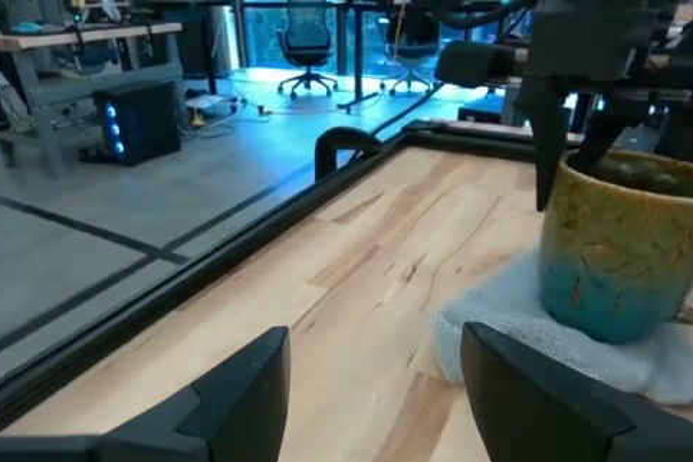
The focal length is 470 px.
The z-distance from the camera to the mug is 259 mm.
